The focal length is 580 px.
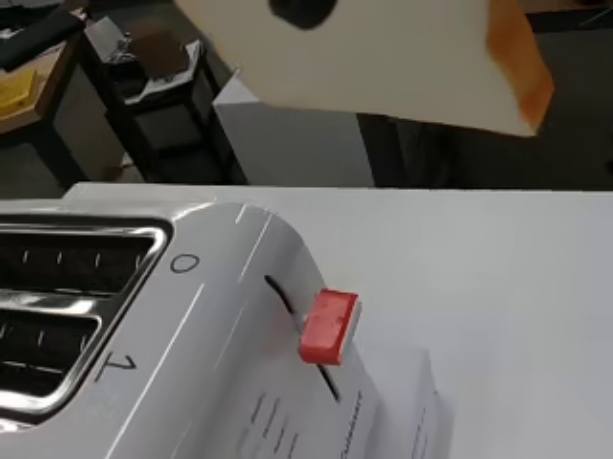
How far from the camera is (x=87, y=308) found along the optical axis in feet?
0.826

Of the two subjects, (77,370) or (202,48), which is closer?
(77,370)

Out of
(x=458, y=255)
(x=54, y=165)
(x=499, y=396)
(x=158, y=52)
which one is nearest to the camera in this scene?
(x=499, y=396)

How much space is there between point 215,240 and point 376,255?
0.303 meters

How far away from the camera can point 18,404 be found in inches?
8.78

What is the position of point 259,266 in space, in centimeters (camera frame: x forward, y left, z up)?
(25.2, 2.2, -1.6)

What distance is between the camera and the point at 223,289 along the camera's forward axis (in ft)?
0.782

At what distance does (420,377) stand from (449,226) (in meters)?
0.190

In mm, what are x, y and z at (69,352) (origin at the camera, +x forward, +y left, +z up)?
(268, 109, -57)

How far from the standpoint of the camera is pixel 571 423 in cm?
38.1

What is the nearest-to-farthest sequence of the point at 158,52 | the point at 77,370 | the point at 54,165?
the point at 77,370, the point at 54,165, the point at 158,52

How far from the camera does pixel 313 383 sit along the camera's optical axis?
11.22 inches

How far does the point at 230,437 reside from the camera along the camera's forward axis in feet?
0.730

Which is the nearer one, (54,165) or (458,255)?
(458,255)

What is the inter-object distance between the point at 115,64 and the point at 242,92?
2.824ft

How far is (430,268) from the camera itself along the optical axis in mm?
508

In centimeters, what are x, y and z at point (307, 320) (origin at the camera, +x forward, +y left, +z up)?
(26.7, 0.1, -4.2)

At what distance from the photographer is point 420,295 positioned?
0.491m

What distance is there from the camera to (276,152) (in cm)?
163.9

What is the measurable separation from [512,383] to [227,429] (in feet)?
0.857

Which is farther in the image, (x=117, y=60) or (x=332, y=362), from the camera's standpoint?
(x=117, y=60)

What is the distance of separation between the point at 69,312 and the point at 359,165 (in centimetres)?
135.0

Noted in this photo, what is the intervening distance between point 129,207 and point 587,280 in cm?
34.5
